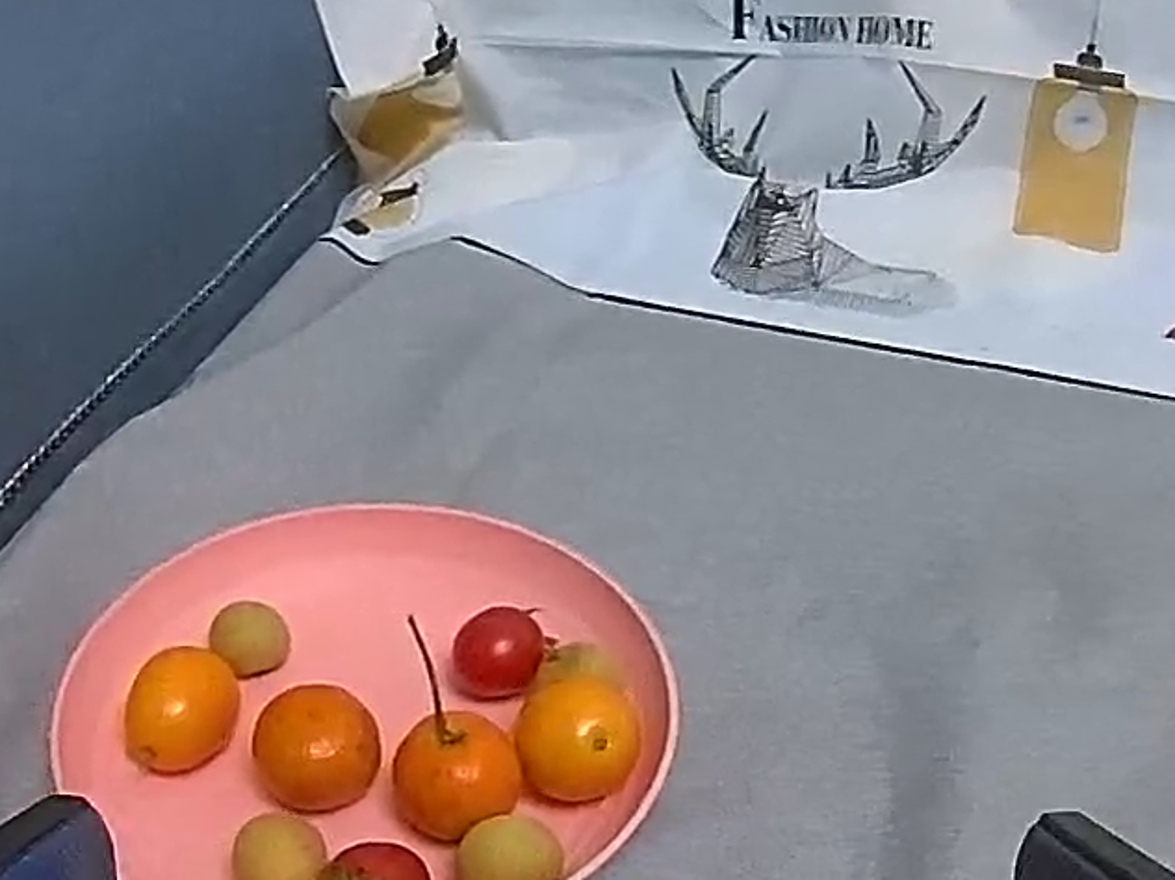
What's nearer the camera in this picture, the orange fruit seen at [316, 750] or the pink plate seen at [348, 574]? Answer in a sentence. Between the orange fruit seen at [316, 750] and the pink plate seen at [348, 574], the one that comes first in depth is the orange fruit.
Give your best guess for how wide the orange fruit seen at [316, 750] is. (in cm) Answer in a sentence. A grasp on the orange fruit seen at [316, 750] requires a jaw opening of about 3.9 cm.
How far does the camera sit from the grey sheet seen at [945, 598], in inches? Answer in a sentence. The grey sheet seen at [945, 598] has a depth from the camera of 20.1 in.
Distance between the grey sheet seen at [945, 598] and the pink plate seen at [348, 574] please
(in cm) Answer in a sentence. A string stretched from the grey sheet seen at [945, 598] to the pink plate seen at [348, 574] would measure 22.3 cm.
